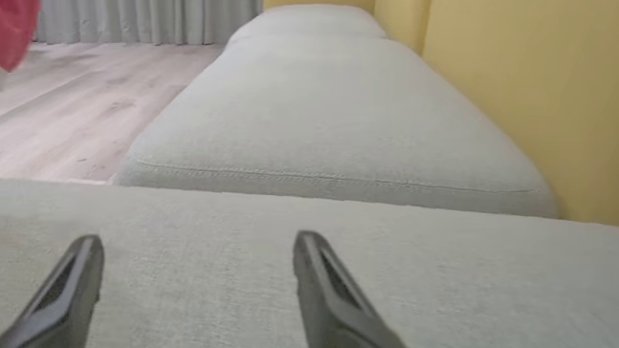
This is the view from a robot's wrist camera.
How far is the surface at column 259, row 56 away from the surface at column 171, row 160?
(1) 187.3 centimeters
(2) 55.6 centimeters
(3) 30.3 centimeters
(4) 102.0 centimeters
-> (2) 55.6 centimeters
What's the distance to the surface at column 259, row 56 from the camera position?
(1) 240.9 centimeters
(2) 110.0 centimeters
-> (2) 110.0 centimeters
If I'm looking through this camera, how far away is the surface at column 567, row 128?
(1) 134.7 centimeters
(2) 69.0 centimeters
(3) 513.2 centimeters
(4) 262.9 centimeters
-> (2) 69.0 centimeters
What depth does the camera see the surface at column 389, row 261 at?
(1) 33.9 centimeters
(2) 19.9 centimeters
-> (1) 33.9 centimeters
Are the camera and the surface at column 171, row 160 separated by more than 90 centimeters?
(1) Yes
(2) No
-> (2) No
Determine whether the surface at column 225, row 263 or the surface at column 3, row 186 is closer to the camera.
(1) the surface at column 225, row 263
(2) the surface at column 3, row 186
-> (1) the surface at column 225, row 263
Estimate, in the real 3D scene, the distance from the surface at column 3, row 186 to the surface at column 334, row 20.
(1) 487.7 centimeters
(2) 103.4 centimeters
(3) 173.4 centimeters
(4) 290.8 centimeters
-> (3) 173.4 centimeters
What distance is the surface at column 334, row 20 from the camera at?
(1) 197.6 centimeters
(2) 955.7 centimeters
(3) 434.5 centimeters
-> (1) 197.6 centimeters
